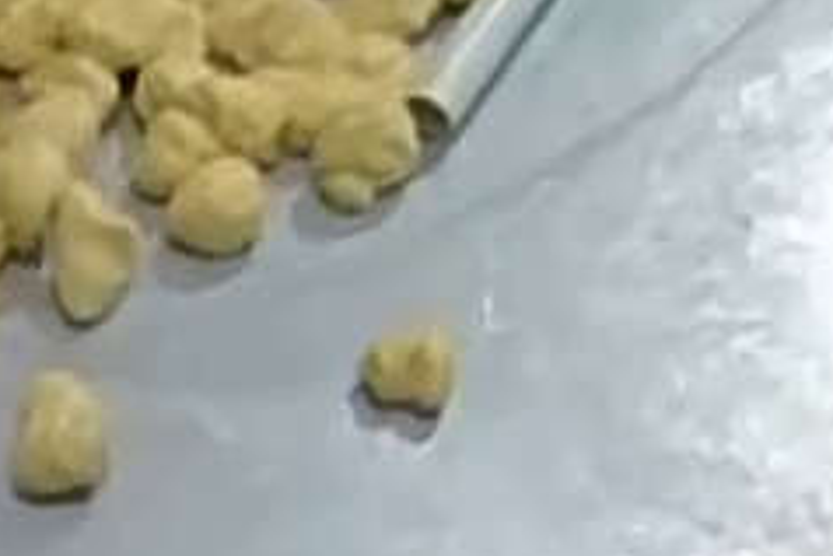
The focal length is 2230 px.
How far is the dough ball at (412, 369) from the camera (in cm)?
67.8
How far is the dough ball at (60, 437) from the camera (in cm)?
65.6
